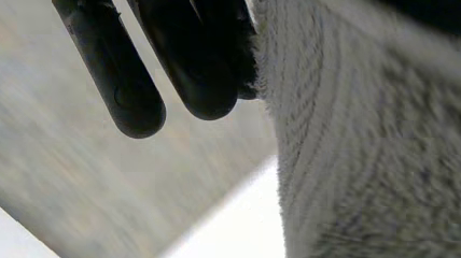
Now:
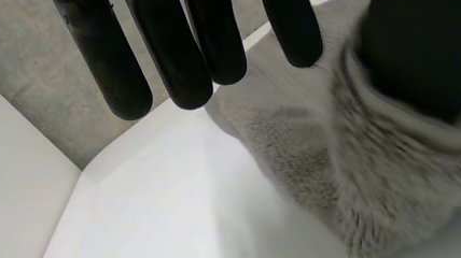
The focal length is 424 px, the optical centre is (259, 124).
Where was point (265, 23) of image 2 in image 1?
[277, 155]
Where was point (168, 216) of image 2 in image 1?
out of view
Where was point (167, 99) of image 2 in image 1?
[195, 231]
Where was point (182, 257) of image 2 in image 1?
out of view
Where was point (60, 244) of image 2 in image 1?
out of view
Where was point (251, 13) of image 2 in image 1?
[264, 148]
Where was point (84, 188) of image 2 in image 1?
out of view
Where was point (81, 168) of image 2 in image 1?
out of view
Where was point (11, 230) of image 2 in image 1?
out of view
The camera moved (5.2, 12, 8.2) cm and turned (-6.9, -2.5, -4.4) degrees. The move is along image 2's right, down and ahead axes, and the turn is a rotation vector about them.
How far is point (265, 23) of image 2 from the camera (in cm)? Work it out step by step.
In image 1: (277, 155)
Lens distortion: small
Without the rotation = (277, 155) rotated by (6.9, 2.5, 4.4) degrees = (295, 106)
Shift in y = 106 - 23 = 83 px
Pixels from centre = 106 - 124 = -18 px
Depth = (focal length * move down - pixels from centre * move ahead) / shift = (424 * 12 - (-18) * 8.2) / 83 = (5088 - (-147.6)) / 83 = 5235.6 / 83 = 63.1 cm
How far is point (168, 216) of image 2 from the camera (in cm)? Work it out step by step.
In image 1: out of view, so can't triangulate
Estimated depth ≈ 30.7 cm
